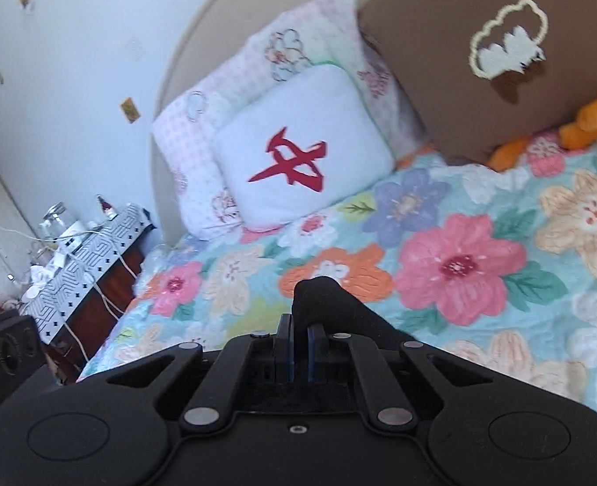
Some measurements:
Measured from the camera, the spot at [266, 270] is 513 millimetres away.
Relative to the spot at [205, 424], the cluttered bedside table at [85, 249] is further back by 1017 millimetres.
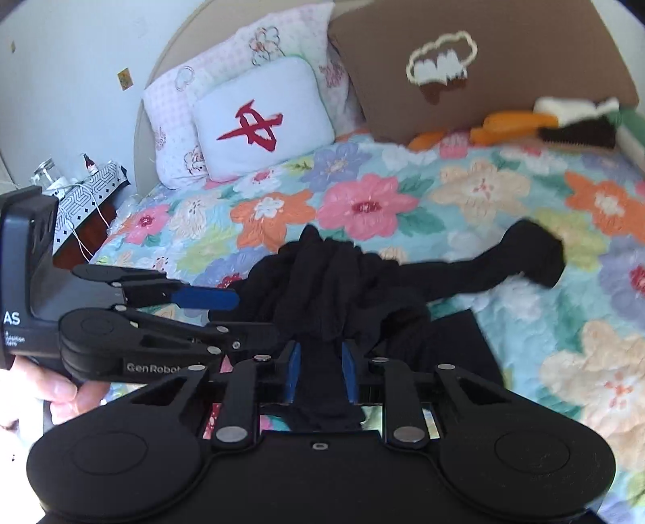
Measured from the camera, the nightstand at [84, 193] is 977 millimetres away.
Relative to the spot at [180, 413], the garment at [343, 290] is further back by 176 millimetres.
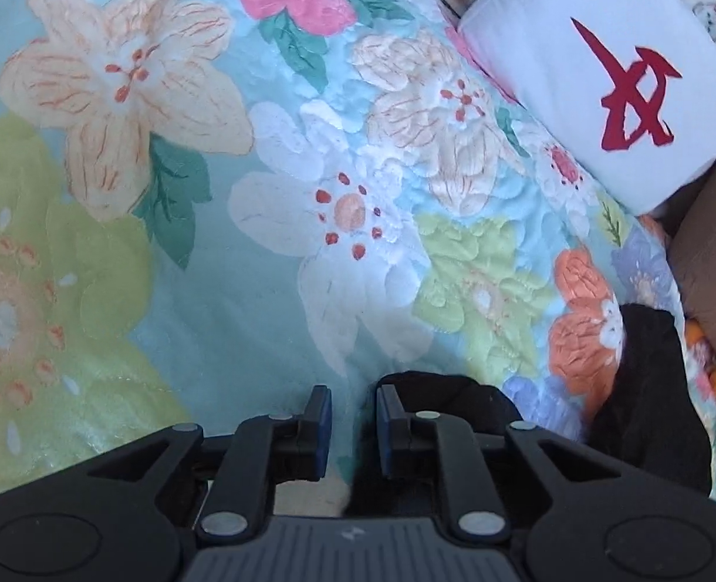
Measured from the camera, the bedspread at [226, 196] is 174 millimetres away.
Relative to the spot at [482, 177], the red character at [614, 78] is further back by 52 millimetres.
